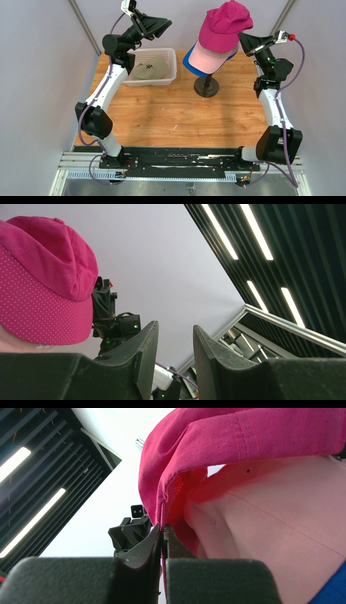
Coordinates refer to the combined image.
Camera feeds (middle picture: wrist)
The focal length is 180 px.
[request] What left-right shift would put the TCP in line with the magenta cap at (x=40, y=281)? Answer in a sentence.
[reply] The TCP must translate sideways to align with the magenta cap at (x=40, y=281), by 17.7 cm to the left.
